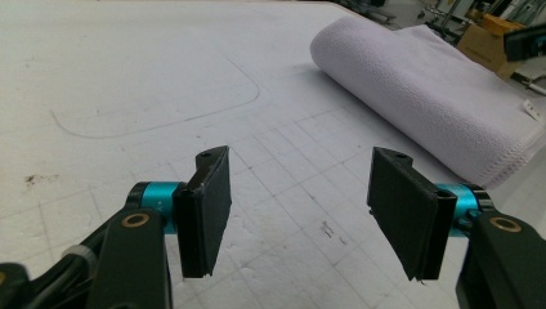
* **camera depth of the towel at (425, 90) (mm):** 206
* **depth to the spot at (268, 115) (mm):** 209
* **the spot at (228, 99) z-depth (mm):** 213
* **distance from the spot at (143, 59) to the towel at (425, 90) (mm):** 224
